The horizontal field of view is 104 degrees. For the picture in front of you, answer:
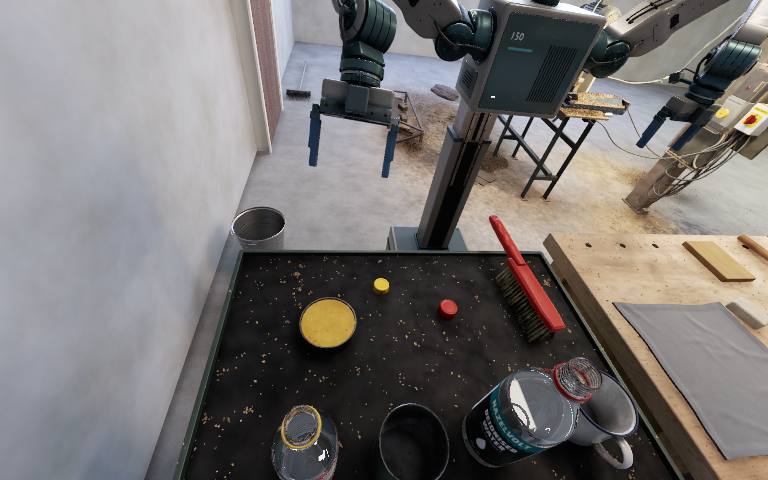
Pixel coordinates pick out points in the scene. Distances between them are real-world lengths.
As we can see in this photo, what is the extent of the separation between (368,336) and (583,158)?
12.282 ft

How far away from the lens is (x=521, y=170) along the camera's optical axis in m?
2.978

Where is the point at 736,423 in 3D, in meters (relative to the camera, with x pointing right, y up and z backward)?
(0.678, -0.353, -0.582)

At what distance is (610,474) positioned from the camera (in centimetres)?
42.9

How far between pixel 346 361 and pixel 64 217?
2.625 feet

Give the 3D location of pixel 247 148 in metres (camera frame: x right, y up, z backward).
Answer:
(-1.043, 0.699, -2.312)

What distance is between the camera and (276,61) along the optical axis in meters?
2.850

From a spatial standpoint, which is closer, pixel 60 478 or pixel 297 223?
pixel 60 478

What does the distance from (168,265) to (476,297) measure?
1208 millimetres

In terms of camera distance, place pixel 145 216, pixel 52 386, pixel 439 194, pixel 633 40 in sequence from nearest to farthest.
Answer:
pixel 52 386
pixel 633 40
pixel 145 216
pixel 439 194

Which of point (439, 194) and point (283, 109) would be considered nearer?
point (439, 194)

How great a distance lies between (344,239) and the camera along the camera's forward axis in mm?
2007

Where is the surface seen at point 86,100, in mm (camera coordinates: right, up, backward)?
(-786, 369, -800)

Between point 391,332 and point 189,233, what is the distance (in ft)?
4.120

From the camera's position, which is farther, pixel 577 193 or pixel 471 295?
pixel 577 193

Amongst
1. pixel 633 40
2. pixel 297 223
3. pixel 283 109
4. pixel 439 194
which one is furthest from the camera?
pixel 283 109

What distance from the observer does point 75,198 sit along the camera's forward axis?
2.523ft

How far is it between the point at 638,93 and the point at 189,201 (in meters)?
7.356

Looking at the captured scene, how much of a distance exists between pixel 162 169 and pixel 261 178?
120.5cm

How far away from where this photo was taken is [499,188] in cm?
269.1

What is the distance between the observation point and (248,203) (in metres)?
2.128

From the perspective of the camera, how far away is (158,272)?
3.746ft

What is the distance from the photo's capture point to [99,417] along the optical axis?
85.8cm
